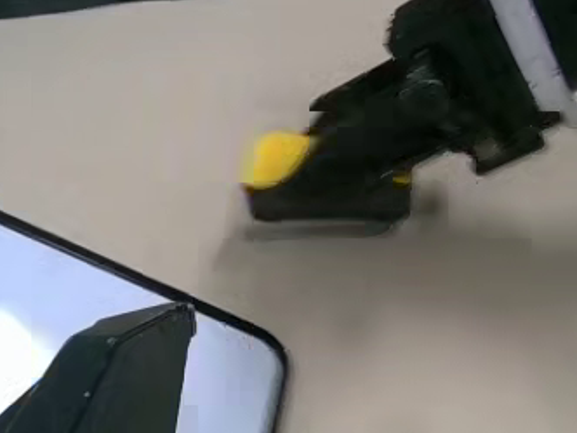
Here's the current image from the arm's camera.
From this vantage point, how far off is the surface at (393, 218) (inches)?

11.1 in

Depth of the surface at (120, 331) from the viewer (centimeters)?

8.1 cm

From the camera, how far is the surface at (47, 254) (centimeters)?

22.1 cm

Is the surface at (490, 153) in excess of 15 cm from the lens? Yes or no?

yes

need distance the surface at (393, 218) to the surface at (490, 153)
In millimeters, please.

52 mm

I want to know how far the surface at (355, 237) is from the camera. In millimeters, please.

291 mm

